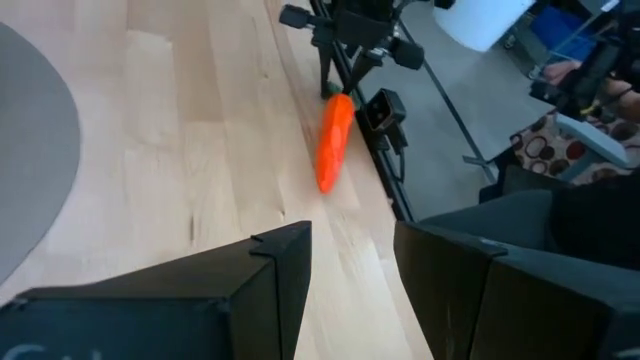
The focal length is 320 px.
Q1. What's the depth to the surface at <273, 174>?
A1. 38.4 centimetres

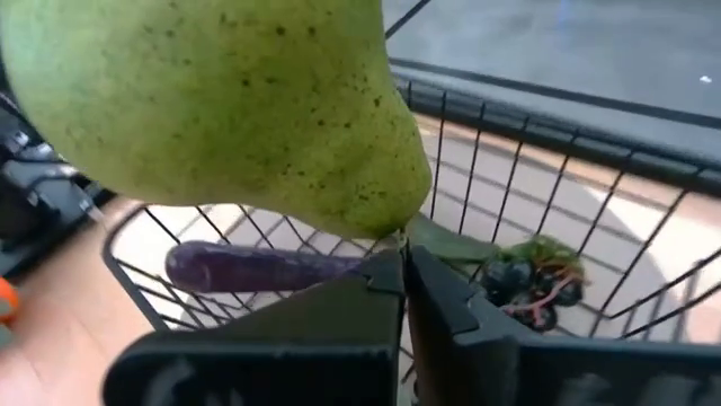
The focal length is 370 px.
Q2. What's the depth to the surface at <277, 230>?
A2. 36.2 centimetres

